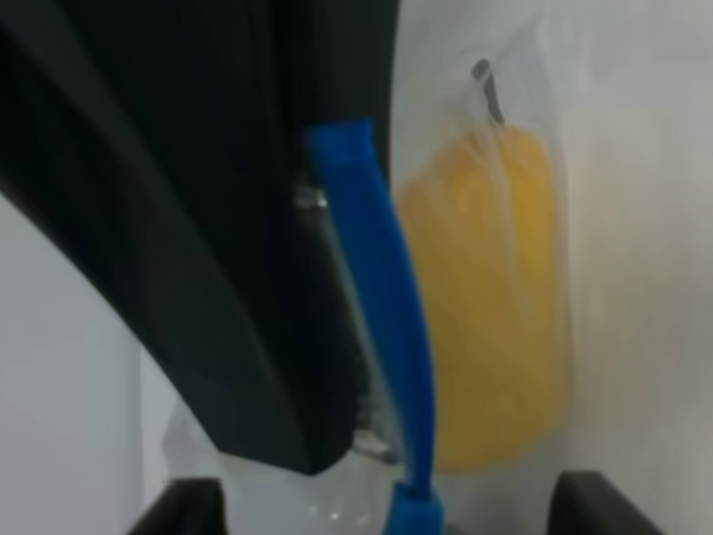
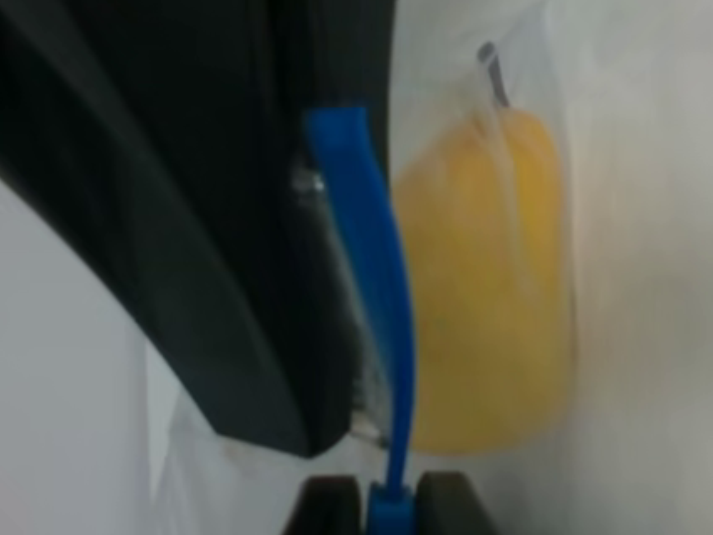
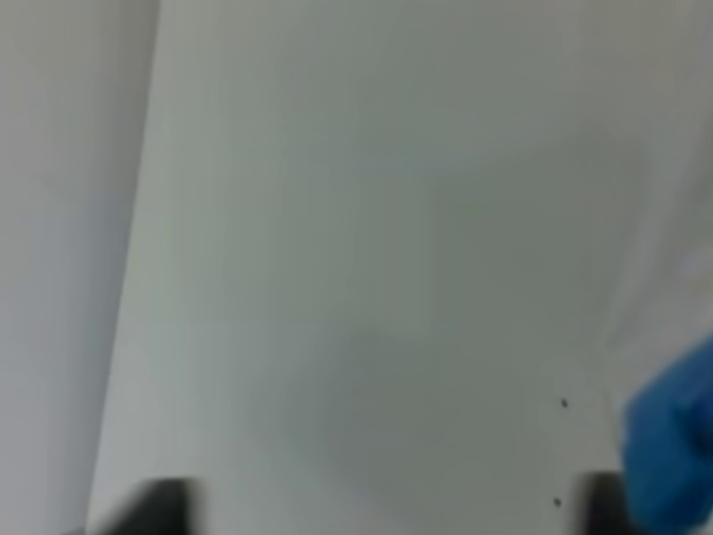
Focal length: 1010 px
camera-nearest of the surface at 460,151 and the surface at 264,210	The surface at 460,151
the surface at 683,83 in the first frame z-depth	22 centimetres
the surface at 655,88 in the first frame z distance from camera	23 centimetres
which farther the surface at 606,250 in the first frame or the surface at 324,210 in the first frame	The surface at 606,250 in the first frame
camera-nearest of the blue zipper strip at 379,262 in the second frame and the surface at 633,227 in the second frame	The blue zipper strip at 379,262 in the second frame
